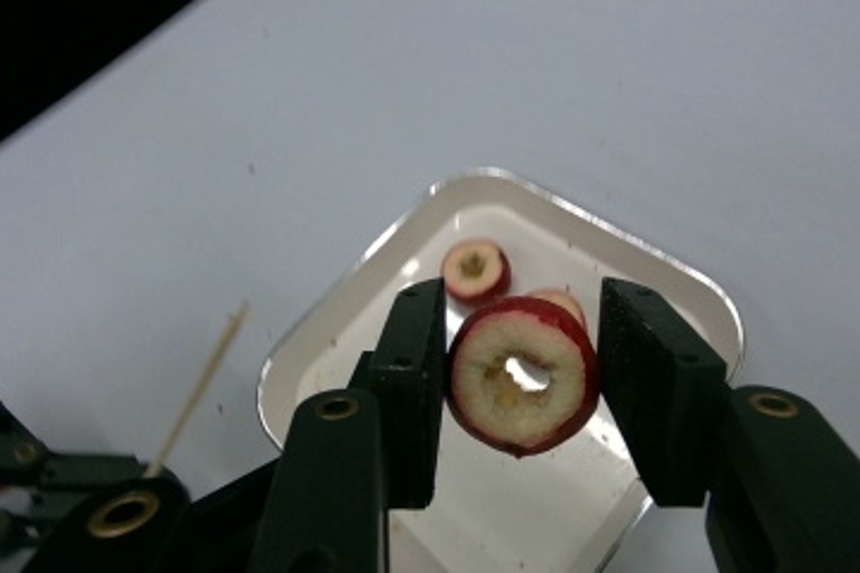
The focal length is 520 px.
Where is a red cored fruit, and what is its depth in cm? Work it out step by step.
Pixel: (524, 330)
Edges: (523, 297), (523, 454)
Span in the image = 454 - 297 = 157 px
True span: about 2.5 cm
Depth = focal length * true span / span in the image = 520 * 2.5 / 157 = 8.3 cm
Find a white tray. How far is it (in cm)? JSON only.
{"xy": [531, 514], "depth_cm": 18.0}
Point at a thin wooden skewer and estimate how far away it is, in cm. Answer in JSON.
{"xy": [235, 321], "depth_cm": 25.7}
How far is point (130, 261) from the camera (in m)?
0.296
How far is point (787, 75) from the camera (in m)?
0.250
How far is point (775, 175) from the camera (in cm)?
22.6
